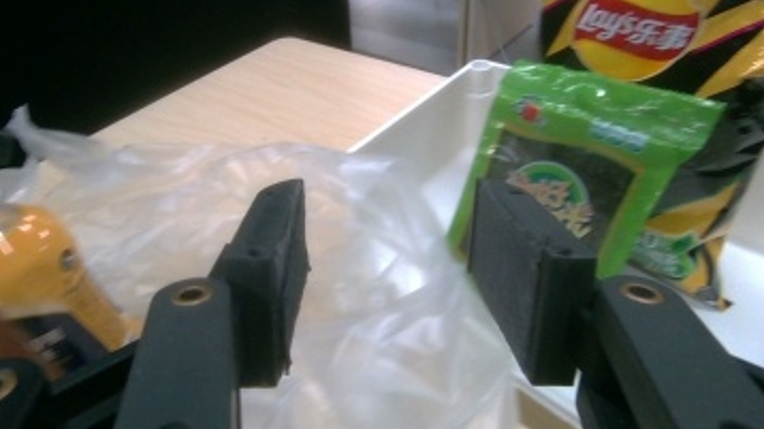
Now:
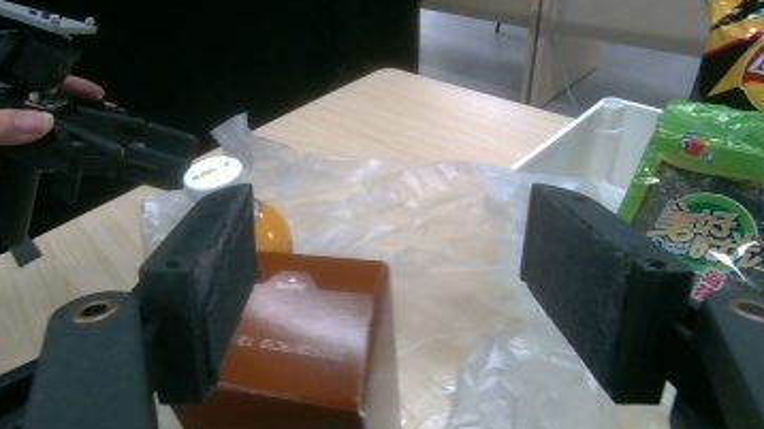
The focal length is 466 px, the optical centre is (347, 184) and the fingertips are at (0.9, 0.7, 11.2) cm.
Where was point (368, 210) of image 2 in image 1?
[199, 201]
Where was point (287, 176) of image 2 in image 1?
[98, 172]
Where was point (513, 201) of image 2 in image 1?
[345, 183]
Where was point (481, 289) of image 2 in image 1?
[324, 277]
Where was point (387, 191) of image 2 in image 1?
[215, 180]
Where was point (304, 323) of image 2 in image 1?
out of view
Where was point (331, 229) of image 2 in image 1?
[157, 227]
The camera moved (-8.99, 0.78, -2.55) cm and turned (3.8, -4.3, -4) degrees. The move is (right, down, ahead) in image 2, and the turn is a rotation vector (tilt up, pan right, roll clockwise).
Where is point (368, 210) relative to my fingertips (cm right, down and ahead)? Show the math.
Same point in image 1: (199, 201)
Lens distortion: small
Corrected for the turn = (199, 201) rotated by (-3.8, 4.3, 4) degrees = (234, 222)
Shift in x = 234 - 368 = -134 px
Pixels from centre = 234 - 347 = -113 px
Depth = (focal length × move right - pixels from centre × move ahead) / shift = (466 × (-8.99) - (-113) × (-2.55)) / (-134) = (-4189.34 - 288.15) / (-134) = -4477.49 / (-134) = 33.4 cm
Right of the camera = (x - centre x) × depth / focal length = (368 - 347) × 33.4 / 466 = 1.5 cm
Down from the camera = (y - centre y) × depth / focal length = (210 - 184) × 33.4 / 466 = 1.9 cm
From the fingertips = (right, down, depth) - fingertips = (1.5, 1.9, 33.4) - (0.9, 0.7, 11.2) = (0.6, 1.2, 22.2) cm
Between the fingers? no
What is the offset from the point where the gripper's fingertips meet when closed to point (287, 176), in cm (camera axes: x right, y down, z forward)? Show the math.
Same point in image 1: (98, 172)
Lens distortion: small
Corrected for the turn = (98, 172) rotated by (-3.8, 4.3, 4) degrees = (142, 187)
Shift in x = 142 - 287 = -145 px
Pixels from centre = 142 - 347 = -205 px
Depth = (focal length × move right - pixels from centre × move ahead) / shift = (466 × (-8.99) - (-205) × (-2.55)) / (-145) = (-4189.34 - 522.75) / (-145) = -4712.09 / (-145) = 32.5 cm
Right of the camera = (x - centre x) × depth / focal length = (287 - 347) × 32.5 / 466 = -4.2 cm
Down from the camera = (y - centre y) × depth / focal length = (176 - 184) × 32.5 / 466 = -0.6 cm
From the fingertips = (right, down, depth) - fingertips = (-4.2, -0.6, 32.5) - (0.9, 0.7, 11.2) = (-5.1, -1.3, 21.3) cm
Between the fingers? no
